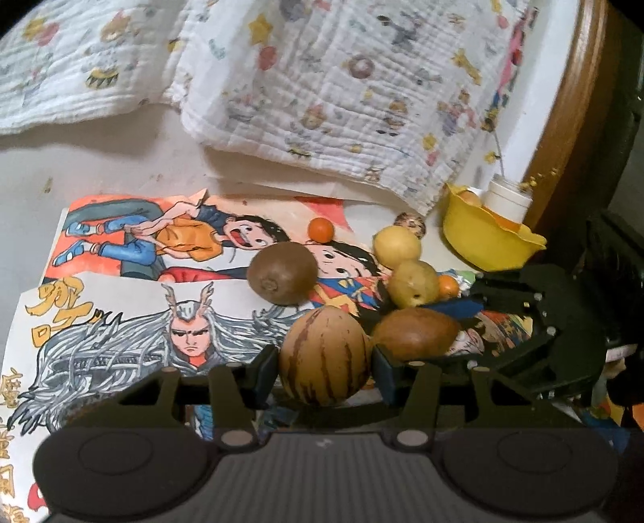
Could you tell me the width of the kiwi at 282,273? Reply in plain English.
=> The kiwi at 282,273 is roughly 5.4 centimetres across.
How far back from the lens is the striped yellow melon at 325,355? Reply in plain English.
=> The camera is separated from the striped yellow melon at 325,355 by 14.2 centimetres.
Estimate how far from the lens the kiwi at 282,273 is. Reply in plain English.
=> The estimated depth of the kiwi at 282,273 from the camera is 22.8 centimetres.
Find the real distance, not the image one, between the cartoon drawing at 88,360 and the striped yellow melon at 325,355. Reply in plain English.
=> As the crow flies, the cartoon drawing at 88,360 to the striped yellow melon at 325,355 is 14.5 centimetres.
